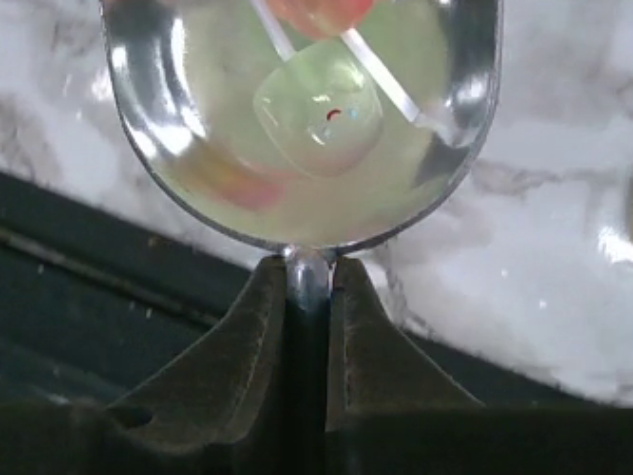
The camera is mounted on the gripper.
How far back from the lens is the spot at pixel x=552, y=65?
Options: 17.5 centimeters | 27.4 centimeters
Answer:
27.4 centimeters
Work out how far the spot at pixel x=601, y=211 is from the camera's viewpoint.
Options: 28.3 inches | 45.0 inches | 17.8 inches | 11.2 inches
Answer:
11.2 inches
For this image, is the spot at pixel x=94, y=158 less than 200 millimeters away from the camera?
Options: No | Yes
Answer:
No
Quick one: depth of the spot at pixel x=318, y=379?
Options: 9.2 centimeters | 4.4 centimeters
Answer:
9.2 centimeters
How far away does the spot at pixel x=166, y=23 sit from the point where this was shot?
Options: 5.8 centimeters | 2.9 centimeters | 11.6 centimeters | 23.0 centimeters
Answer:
11.6 centimeters
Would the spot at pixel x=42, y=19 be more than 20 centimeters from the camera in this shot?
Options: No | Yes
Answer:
Yes
